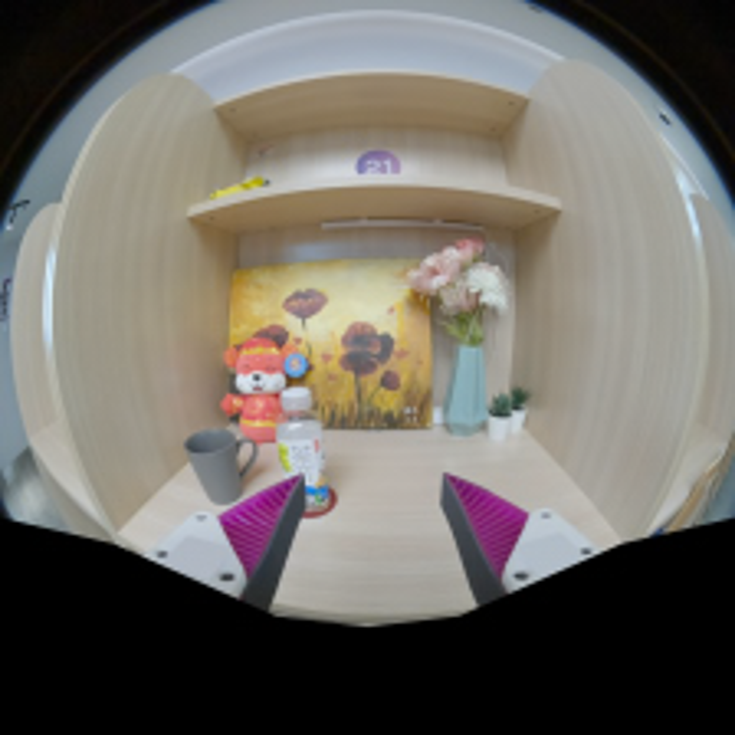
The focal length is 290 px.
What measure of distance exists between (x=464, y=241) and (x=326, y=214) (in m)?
0.316

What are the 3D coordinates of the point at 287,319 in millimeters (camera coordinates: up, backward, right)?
(112, -663, -194)

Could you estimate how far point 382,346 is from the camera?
649 mm

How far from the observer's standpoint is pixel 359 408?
654 mm

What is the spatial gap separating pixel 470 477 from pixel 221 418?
0.586 metres

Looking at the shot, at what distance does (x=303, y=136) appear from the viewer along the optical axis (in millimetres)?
603

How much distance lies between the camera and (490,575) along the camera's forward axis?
0.065 metres

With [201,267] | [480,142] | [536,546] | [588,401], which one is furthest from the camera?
[480,142]

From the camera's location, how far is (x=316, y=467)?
0.365 metres

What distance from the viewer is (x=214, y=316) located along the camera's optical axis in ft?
1.995

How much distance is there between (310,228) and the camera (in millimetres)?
671

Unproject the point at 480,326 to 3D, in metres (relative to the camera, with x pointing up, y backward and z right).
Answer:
(0.083, -0.561, 0.233)

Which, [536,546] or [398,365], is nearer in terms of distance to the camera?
[536,546]

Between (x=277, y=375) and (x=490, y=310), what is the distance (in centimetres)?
54.8

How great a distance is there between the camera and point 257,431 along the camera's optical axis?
0.572 metres

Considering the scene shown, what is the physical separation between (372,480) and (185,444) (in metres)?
0.313

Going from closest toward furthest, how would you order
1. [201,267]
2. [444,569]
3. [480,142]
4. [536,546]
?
[536,546] < [444,569] < [201,267] < [480,142]

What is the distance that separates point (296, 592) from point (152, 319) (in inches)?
18.57

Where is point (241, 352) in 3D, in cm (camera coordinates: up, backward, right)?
(3.1, -59.0, -28.0)

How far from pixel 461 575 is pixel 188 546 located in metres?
0.304

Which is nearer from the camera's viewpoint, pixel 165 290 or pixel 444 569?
pixel 444 569

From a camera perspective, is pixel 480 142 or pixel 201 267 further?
pixel 480 142

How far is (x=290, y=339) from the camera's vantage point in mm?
663
